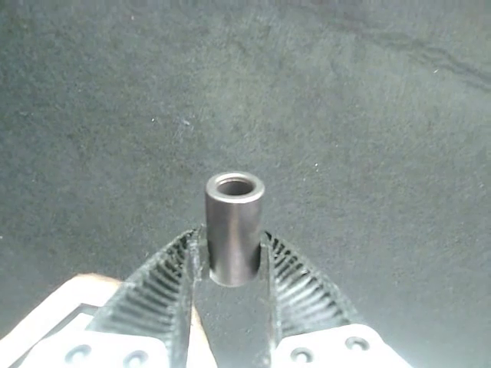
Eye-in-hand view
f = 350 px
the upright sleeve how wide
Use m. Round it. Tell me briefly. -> The breadth of the upright sleeve is about 0.02m.
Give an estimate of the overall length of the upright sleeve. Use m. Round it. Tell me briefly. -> The estimate for the length of the upright sleeve is 0.04m.
